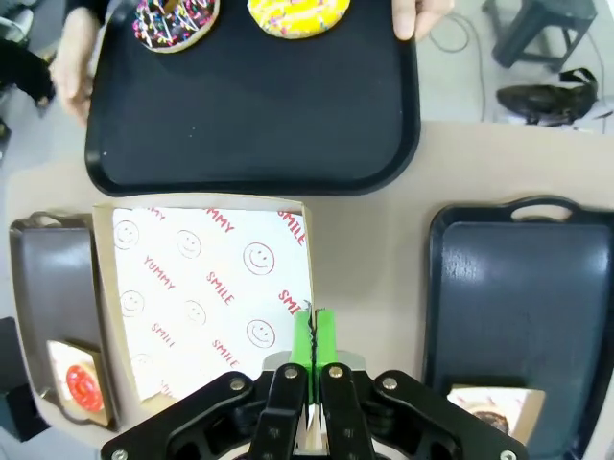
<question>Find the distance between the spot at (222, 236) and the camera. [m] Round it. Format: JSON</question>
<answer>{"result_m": 0.18}</answer>
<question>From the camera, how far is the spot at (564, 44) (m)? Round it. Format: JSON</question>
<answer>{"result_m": 0.98}</answer>
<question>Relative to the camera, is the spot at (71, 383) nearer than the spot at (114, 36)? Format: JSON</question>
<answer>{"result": false}</answer>
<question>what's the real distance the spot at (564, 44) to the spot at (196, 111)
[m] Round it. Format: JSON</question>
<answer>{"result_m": 1.49}</answer>
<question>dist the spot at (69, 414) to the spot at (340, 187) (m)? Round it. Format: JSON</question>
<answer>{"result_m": 0.69}</answer>
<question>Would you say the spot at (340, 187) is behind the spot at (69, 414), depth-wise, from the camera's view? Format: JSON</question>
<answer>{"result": false}</answer>
